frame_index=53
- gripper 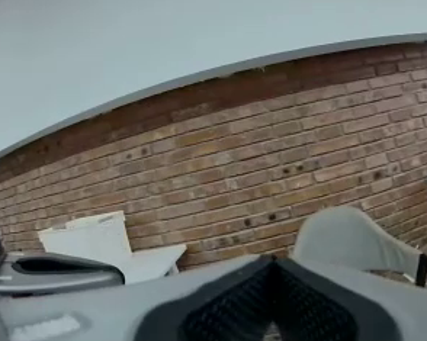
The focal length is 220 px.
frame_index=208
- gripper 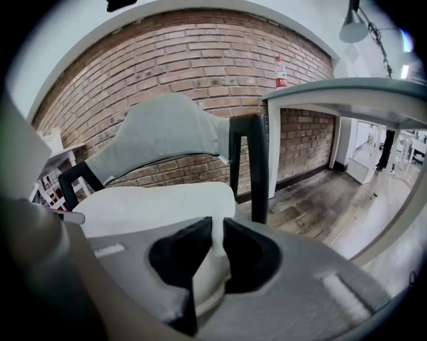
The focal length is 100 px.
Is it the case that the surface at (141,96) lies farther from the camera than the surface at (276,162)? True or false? false
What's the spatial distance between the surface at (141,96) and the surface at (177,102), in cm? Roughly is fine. Roughly 27 centimetres.
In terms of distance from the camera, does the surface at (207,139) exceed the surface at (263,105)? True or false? false
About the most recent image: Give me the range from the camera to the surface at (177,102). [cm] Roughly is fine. Approximately 33 centimetres.
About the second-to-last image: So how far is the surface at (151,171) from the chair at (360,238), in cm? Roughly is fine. Roughly 91 centimetres.
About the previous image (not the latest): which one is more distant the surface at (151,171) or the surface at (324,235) The surface at (151,171) is further.
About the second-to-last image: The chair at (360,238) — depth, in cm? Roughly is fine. Looks like 67 centimetres.
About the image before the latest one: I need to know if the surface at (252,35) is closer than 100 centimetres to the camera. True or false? true
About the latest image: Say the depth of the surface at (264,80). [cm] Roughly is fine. Close to 46 centimetres.
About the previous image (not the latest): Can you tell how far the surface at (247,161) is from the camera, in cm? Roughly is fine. Maybe 91 centimetres.
